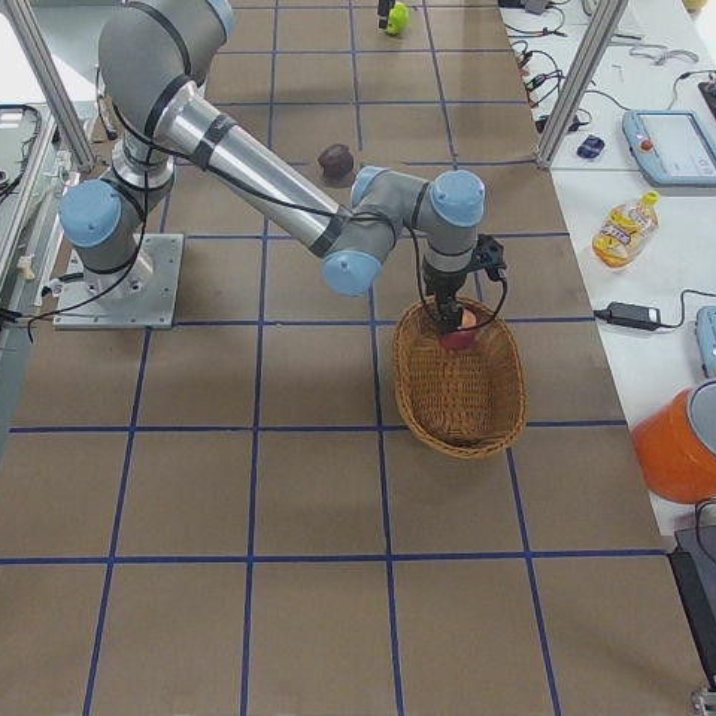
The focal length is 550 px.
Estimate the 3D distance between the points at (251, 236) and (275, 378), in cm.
38.0
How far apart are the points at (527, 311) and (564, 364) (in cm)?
14.1
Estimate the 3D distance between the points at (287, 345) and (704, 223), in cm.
113.0
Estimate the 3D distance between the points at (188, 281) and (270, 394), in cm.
34.3
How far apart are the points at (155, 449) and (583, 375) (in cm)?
85.9
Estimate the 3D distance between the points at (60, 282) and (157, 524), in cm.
59.1
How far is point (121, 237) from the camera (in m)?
1.08
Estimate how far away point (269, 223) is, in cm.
131.8
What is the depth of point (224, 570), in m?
0.94
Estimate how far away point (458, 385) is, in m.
1.08
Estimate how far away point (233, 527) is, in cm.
97.2
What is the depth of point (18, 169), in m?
2.33
